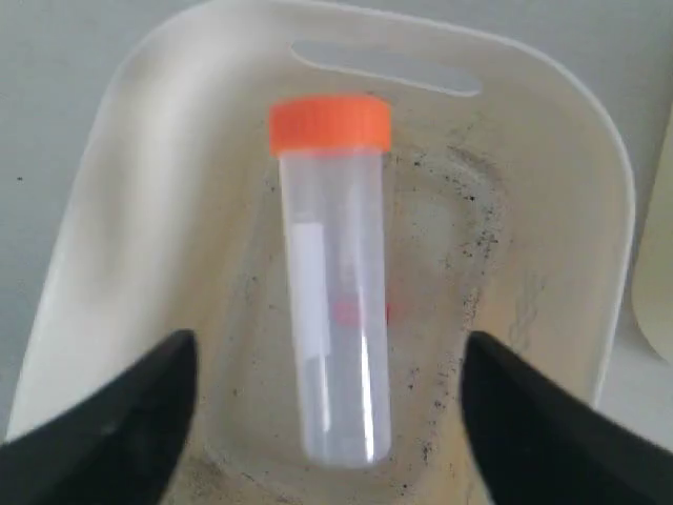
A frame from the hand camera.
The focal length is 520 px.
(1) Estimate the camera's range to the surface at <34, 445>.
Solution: Roughly 7.1 cm
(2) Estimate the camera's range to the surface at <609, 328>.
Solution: Roughly 15.4 cm
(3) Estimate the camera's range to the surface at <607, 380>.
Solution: Roughly 29.3 cm
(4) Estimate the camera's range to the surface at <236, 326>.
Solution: Roughly 31.7 cm
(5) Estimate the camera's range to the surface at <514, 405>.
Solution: Roughly 9.4 cm
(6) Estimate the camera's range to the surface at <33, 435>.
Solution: Roughly 7.4 cm
